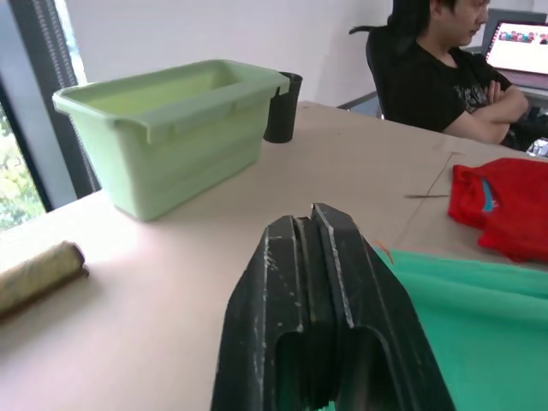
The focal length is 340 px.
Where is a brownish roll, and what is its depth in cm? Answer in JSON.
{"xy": [38, 276], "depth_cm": 30.6}
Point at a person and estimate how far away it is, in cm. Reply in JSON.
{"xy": [445, 72], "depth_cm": 96.1}
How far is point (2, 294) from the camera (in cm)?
28.6
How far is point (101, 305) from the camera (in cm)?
31.9
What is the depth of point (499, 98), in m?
1.01
